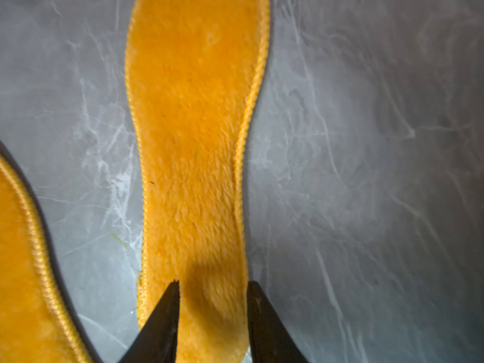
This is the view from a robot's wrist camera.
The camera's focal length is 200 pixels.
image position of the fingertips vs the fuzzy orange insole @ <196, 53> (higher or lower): lower
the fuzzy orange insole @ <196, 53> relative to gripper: left by 1.0 cm, up by 9.5 cm and forward by 6.4 cm
